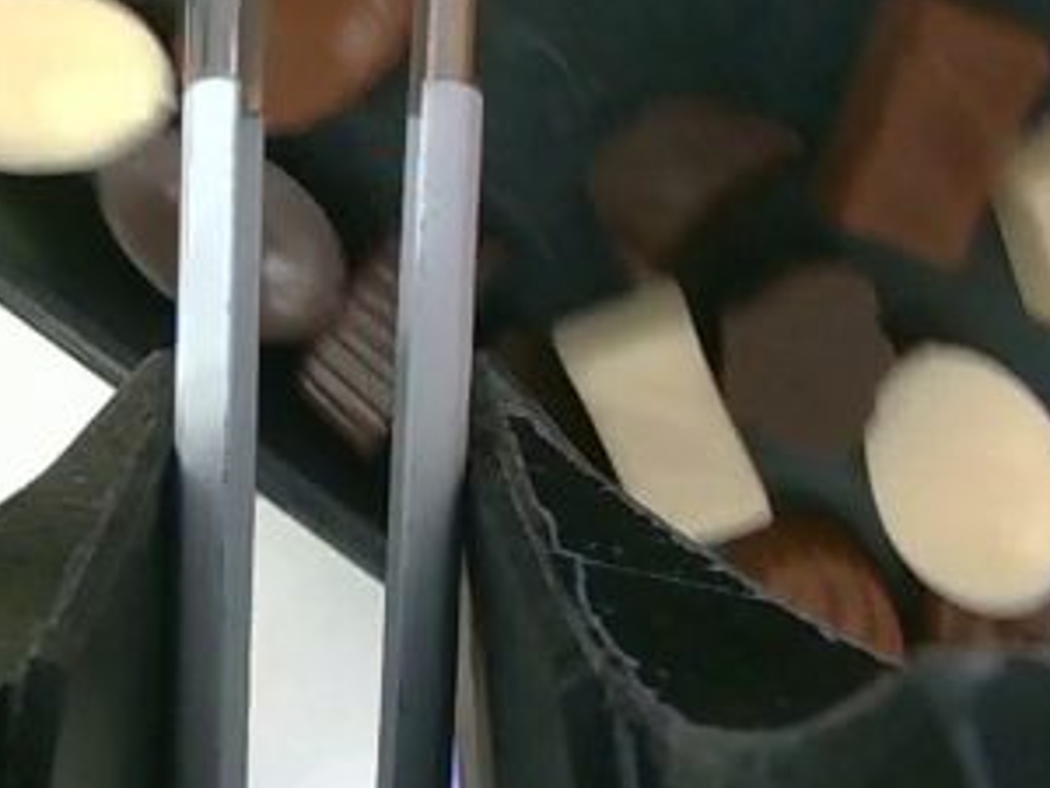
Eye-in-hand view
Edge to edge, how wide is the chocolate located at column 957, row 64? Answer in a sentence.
Edge to edge, the chocolate located at column 957, row 64 spans 2.2 centimetres.
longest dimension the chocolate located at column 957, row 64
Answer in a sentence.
End to end, the chocolate located at column 957, row 64 spans about 3.4 centimetres.
